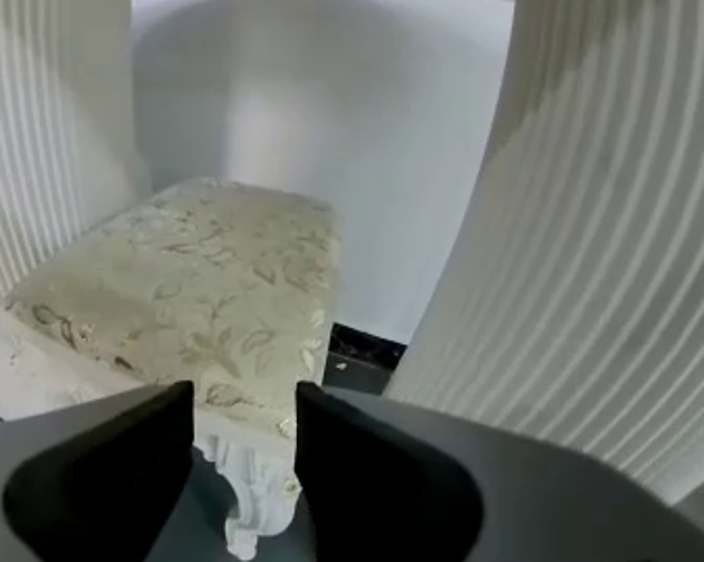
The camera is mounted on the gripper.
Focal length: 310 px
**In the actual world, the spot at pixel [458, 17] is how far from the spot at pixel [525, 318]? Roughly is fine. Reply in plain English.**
In the real scene, the spot at pixel [458, 17] and the spot at pixel [525, 318] are separated by 48 cm, point to point.

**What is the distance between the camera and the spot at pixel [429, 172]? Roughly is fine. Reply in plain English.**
The camera sees the spot at pixel [429, 172] at a depth of 54 cm.

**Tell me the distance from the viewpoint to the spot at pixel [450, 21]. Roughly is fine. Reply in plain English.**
In this image, the depth of the spot at pixel [450, 21] is roughly 41 cm.

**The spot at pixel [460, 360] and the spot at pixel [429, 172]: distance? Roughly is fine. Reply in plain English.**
The distance of the spot at pixel [460, 360] from the spot at pixel [429, 172] is about 41 cm.

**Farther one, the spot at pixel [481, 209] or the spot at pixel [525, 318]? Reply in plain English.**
Of the spot at pixel [481, 209] and the spot at pixel [525, 318], the more remote from the camera is the spot at pixel [481, 209].

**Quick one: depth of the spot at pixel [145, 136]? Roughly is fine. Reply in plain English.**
From where the picture was taken, the spot at pixel [145, 136] is about 56 cm away.

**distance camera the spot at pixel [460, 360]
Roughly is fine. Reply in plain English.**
From where the picture was taken, the spot at pixel [460, 360] is about 22 cm away.

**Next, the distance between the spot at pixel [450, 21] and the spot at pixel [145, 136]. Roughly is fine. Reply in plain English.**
As the crow flies, the spot at pixel [450, 21] to the spot at pixel [145, 136] is 66 cm.

